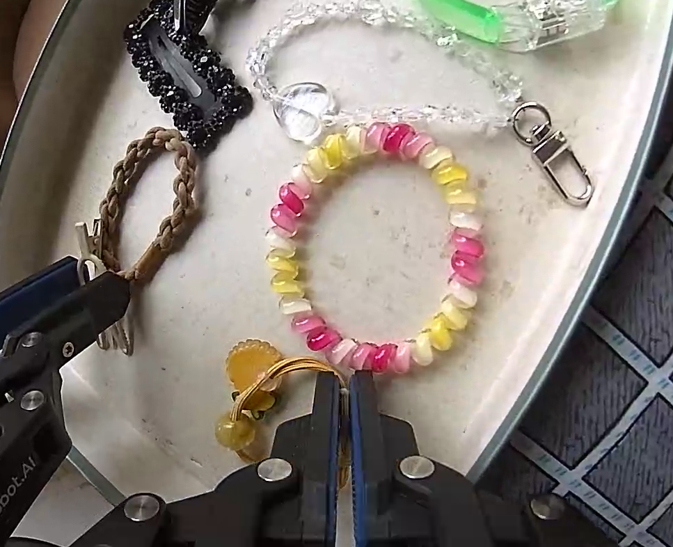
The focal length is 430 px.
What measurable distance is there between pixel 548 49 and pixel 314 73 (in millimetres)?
76

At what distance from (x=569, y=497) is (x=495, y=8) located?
154mm

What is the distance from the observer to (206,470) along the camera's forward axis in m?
0.150

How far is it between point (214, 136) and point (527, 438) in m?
0.144

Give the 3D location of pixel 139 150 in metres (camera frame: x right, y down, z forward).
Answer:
(-0.076, -0.047, 0.148)

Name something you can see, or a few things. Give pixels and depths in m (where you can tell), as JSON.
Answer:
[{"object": "clear crystal chain", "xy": [392, 80]}, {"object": "amber bead charm", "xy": [256, 372], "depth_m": 0.131}, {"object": "black beaded clip", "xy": [186, 80], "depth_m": 0.138}, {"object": "braided tan bracelet", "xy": [156, 206]}, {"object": "pink-and-yellow bead bracelet", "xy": [371, 248]}, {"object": "shallow tray", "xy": [629, 191], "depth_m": 0.077}]

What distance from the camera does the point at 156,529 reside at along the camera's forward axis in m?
0.060

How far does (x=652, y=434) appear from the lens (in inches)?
4.08

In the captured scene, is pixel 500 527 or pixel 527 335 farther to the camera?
pixel 527 335

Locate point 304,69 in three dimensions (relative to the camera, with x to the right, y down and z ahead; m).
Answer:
(-0.011, -0.067, 0.130)

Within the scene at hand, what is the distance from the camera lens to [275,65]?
0.133m

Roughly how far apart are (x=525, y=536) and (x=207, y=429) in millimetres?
120

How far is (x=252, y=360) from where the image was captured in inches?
5.19

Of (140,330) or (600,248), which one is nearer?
(600,248)

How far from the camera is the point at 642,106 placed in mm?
98

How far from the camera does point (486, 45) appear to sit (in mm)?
113

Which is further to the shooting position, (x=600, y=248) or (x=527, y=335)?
(x=527, y=335)

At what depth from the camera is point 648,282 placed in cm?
10.4
